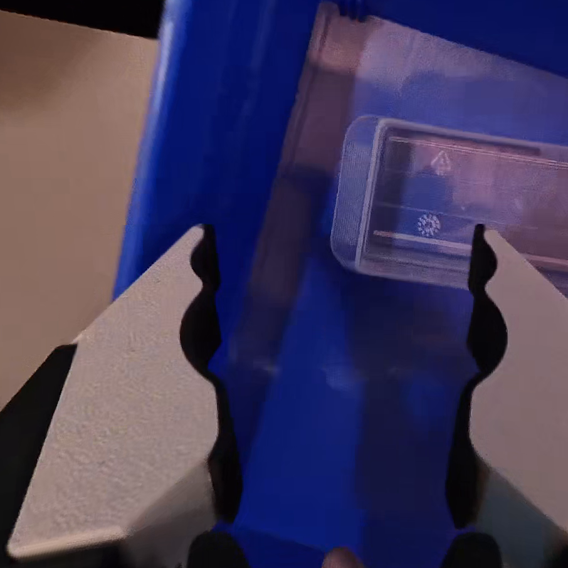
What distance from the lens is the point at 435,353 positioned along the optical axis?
233mm

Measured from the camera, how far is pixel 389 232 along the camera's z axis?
8.21 inches

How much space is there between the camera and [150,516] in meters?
0.066

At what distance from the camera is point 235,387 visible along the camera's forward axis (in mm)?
259

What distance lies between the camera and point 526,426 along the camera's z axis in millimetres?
71

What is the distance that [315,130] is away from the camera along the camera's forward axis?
21.2 centimetres

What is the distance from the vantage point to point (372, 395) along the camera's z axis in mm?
246

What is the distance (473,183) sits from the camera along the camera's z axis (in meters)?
0.200

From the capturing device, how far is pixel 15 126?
0.239 metres
